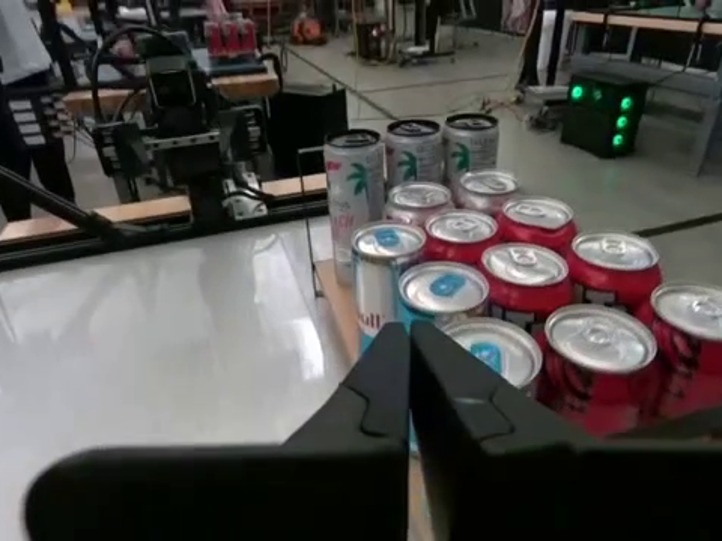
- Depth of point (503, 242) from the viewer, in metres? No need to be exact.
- The depth is 0.38m.
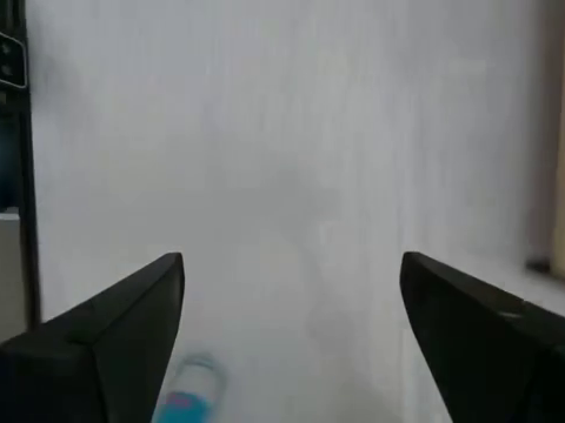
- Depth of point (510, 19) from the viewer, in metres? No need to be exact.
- The depth is 0.36m.
